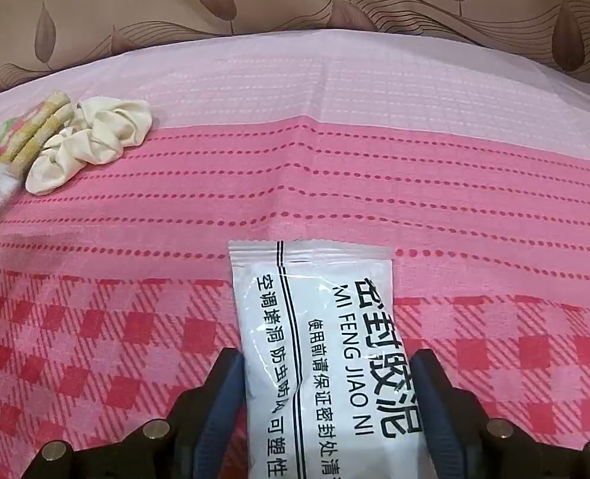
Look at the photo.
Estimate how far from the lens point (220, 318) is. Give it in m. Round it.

0.14 metres

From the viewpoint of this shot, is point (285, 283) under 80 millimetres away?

nope

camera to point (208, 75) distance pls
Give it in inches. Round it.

12 inches

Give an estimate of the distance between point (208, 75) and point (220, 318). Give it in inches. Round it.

10 inches

